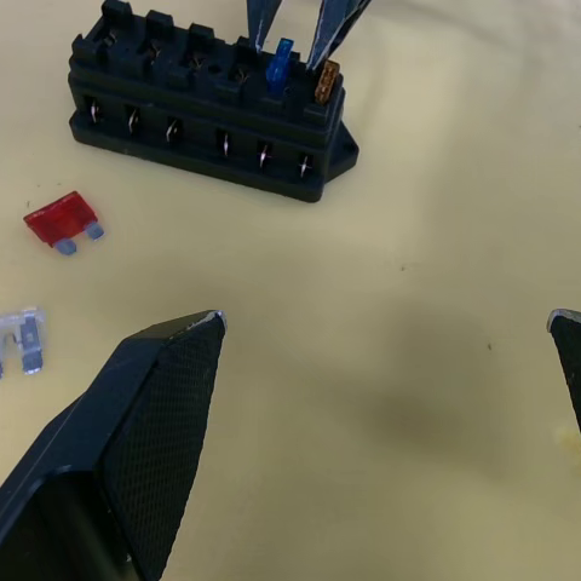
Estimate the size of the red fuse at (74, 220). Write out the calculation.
Physical size ≈ 1.9 cm
Edge pixels: (41, 239), (93, 211)
Size in pixels = √((93 - 41)² + (239 - 211)²) = 59 px
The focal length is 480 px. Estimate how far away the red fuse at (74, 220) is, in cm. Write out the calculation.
Depth = focal length × physical size / size in pixels = 480 × 1.9 / 59 = 15.5 cm
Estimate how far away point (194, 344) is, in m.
0.085
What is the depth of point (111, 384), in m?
0.065
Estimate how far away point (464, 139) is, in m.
0.222
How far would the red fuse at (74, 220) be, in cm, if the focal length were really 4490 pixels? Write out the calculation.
Depth = focal length × physical size / size in pixels = 4490 × 1.9 / 59 = 144.6 cm
